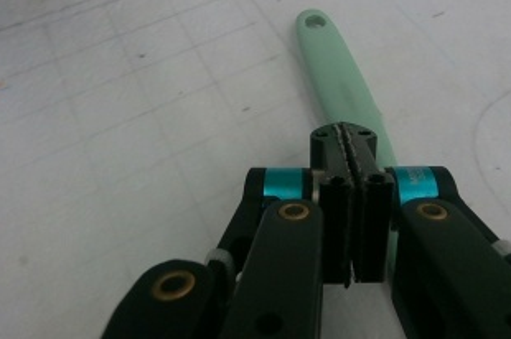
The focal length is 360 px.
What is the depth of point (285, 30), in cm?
14.0
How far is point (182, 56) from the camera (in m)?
0.133
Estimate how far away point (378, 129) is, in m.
0.117
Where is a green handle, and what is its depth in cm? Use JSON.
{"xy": [345, 97], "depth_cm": 12.1}
